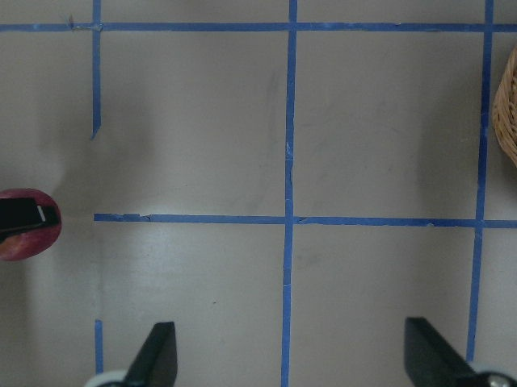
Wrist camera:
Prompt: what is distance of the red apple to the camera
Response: 14.8 inches

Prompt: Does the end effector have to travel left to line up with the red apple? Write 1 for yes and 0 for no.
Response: 1

